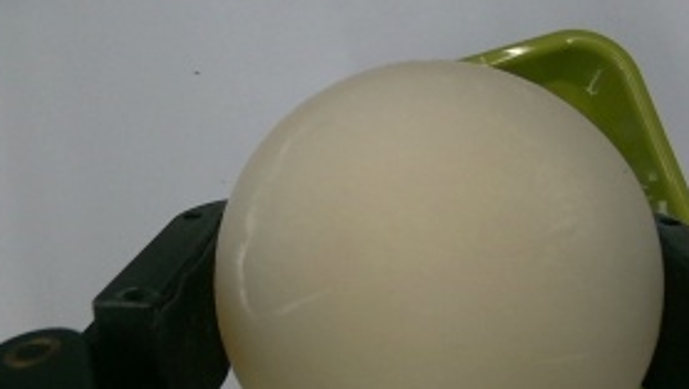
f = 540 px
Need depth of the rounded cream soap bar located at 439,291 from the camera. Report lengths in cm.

7 cm.

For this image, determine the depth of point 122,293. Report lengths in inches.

3 in.

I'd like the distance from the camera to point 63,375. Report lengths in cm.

6 cm.

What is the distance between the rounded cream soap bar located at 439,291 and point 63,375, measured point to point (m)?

0.05 m.

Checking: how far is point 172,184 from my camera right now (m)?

0.20 m.

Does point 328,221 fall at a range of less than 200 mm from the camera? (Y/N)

Y.

